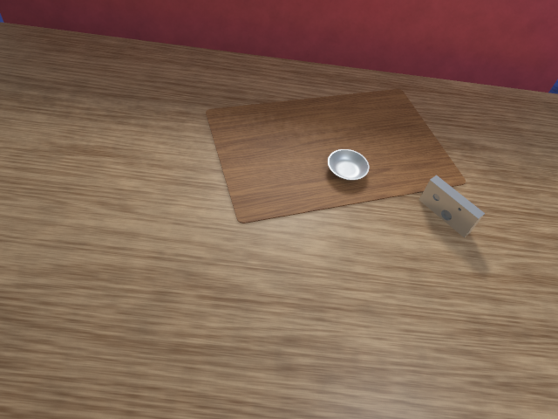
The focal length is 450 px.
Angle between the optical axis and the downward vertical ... 39°
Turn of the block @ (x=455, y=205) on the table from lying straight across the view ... 51°
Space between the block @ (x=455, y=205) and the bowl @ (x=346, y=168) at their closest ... 12.8 cm
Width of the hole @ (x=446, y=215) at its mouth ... 2.6 cm
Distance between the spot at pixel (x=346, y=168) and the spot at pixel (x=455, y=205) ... 25.2 cm
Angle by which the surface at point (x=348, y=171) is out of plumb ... 90°
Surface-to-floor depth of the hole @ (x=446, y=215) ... 1.0 cm
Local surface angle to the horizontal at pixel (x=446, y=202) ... 90°
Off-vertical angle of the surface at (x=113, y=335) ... 90°
